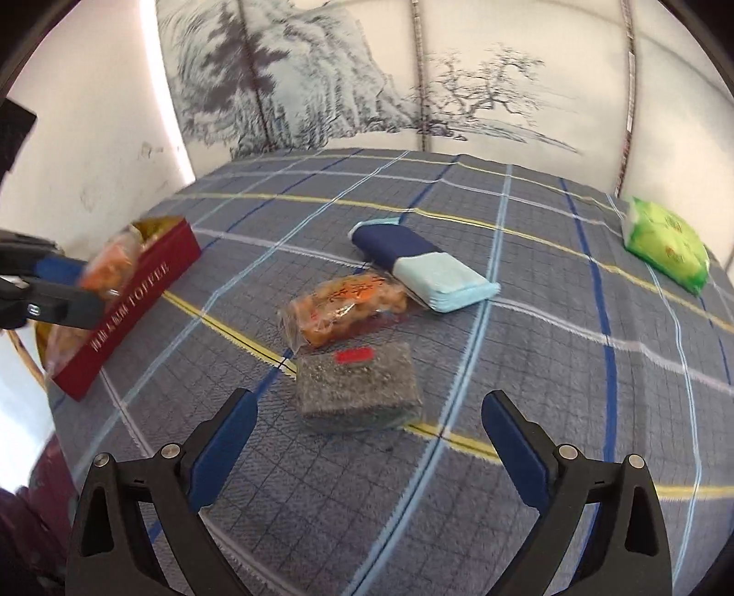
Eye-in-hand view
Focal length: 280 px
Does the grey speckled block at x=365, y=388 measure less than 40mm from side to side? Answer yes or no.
no
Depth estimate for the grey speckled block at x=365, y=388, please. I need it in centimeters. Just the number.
12.9
